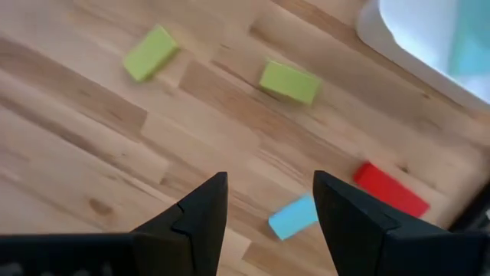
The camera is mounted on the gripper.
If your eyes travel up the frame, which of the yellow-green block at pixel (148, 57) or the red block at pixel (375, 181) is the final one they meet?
the yellow-green block

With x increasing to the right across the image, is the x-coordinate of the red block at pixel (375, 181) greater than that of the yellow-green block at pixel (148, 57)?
yes

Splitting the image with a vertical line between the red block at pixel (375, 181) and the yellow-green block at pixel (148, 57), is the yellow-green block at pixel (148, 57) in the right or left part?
left

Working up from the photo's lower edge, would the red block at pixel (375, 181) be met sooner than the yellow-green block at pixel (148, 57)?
yes

